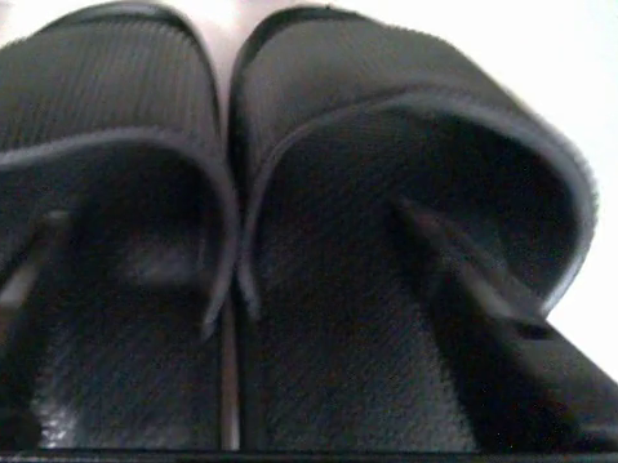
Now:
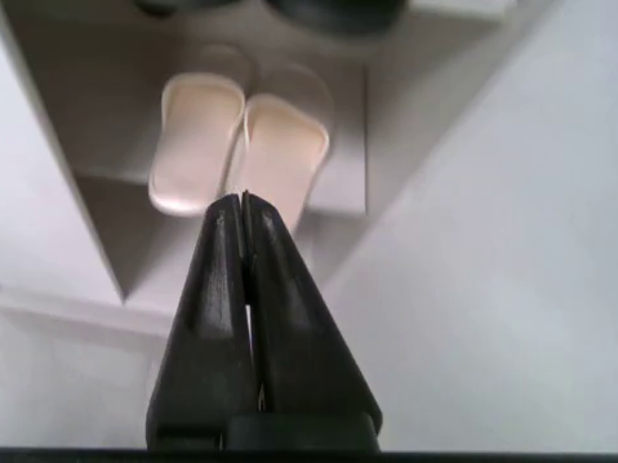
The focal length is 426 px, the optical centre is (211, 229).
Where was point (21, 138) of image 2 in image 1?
out of view
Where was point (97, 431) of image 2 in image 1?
out of view
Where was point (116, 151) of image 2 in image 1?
out of view
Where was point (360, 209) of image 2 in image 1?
out of view
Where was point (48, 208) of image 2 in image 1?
out of view
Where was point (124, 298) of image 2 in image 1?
out of view
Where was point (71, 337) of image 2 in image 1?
out of view
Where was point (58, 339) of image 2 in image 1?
out of view
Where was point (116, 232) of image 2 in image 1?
out of view
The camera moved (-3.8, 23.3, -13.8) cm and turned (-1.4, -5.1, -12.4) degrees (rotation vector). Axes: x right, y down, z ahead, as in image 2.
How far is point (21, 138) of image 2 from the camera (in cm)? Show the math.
Same point in image 1: out of view, so can't triangulate
Depth by eye ≈ 30.4 cm
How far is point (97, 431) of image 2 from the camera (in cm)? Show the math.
Same point in image 1: out of view, so can't triangulate
Depth by eye ≈ 68.5 cm
